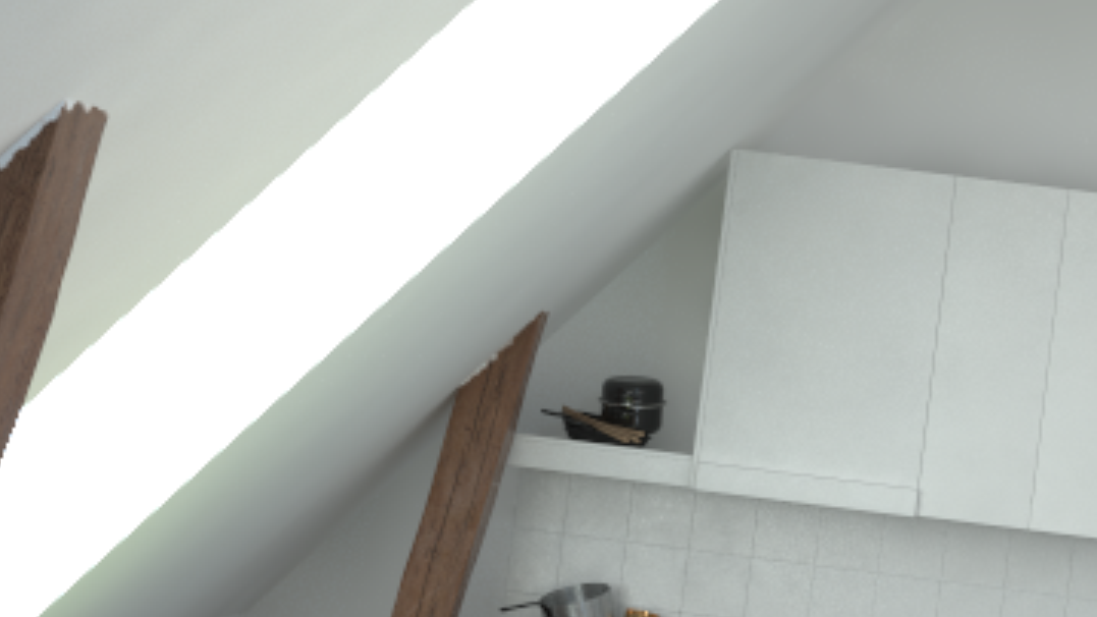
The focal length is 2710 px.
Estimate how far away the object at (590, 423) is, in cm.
741.3
